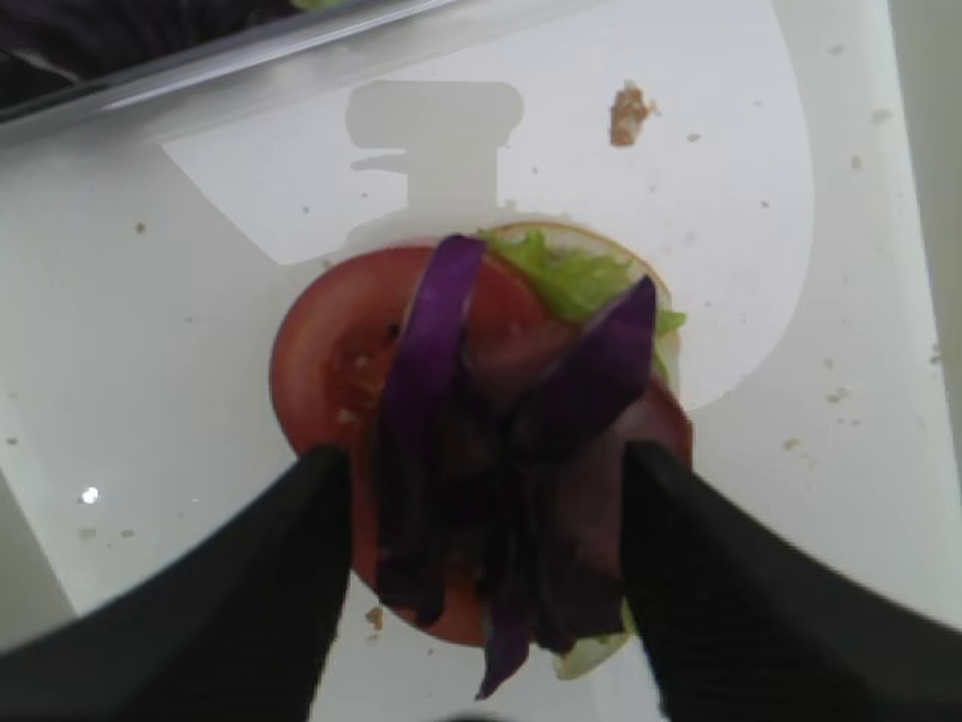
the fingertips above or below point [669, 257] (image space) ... below
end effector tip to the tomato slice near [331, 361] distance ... 2 in
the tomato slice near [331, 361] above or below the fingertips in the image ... above
